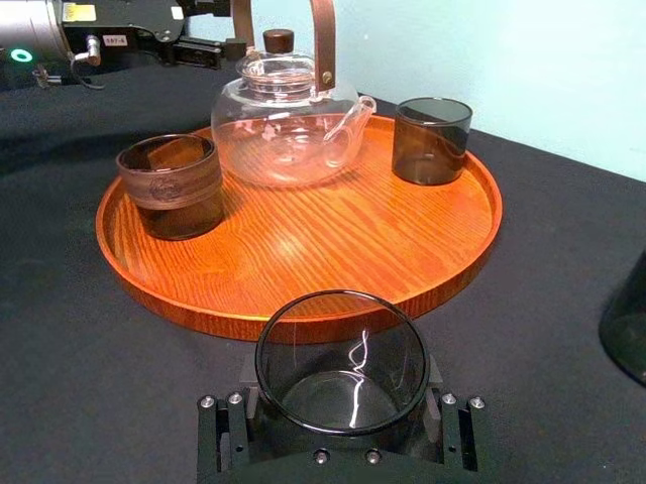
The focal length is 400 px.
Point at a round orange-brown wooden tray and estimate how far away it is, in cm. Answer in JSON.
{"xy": [378, 234], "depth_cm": 30.6}
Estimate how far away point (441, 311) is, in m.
0.246
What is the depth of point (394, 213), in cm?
32.9
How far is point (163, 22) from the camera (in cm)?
34.7
